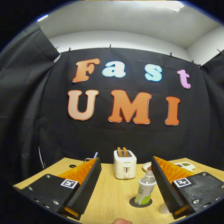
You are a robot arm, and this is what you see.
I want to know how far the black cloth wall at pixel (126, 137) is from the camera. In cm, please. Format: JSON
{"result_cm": 74.9}
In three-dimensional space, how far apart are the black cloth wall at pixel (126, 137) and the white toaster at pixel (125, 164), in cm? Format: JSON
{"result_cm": 32.7}
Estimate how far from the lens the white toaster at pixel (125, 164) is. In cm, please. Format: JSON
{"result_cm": 43.6}
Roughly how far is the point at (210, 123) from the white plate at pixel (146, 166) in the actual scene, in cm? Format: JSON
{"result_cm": 100.3}
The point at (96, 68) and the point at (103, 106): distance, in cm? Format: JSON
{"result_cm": 47.4}
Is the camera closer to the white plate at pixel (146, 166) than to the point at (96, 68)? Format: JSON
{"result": true}
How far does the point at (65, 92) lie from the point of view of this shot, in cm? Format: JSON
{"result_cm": 86.5}
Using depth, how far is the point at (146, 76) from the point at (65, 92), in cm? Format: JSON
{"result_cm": 76.5}
